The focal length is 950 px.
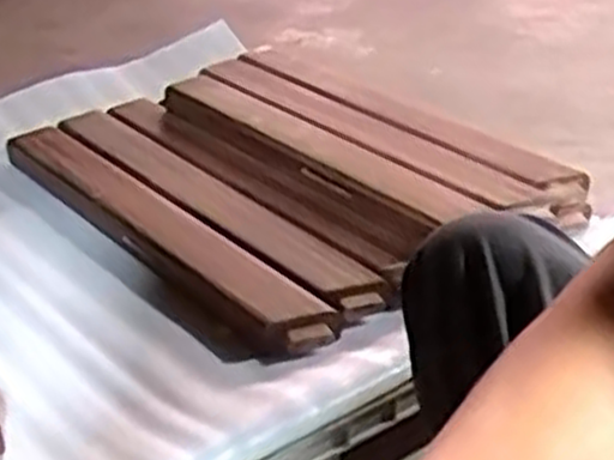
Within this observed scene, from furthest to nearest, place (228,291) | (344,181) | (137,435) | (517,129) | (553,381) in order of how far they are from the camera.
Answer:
(517,129) → (344,181) → (228,291) → (137,435) → (553,381)

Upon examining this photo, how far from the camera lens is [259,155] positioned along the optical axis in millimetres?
1308

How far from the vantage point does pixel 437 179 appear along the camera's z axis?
1.218 m

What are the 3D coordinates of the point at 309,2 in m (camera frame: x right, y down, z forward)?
(0.009, -0.664, 2.817)

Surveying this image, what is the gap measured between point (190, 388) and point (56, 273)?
0.873 feet

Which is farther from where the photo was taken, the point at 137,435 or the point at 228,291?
the point at 228,291

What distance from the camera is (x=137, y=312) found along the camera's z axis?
1.067 metres

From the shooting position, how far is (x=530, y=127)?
2099 millimetres

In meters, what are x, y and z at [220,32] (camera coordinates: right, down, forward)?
(-0.165, -0.375, 1.839)

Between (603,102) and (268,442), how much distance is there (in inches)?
63.52

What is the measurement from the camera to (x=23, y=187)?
1396 mm

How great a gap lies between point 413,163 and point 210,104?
1.240ft

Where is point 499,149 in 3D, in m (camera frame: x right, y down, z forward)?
(0.257, -0.108, 1.268)

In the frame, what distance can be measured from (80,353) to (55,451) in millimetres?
152

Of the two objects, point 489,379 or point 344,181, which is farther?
point 344,181

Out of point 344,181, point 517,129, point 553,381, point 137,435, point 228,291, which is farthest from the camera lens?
point 517,129

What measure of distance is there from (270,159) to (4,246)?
1.176 ft

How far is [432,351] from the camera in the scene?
2.021ft

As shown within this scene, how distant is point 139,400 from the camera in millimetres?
915

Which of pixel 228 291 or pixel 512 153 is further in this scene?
pixel 512 153

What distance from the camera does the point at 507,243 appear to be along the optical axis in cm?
64.4

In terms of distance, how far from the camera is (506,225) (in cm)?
66.1

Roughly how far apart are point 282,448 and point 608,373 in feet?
1.673
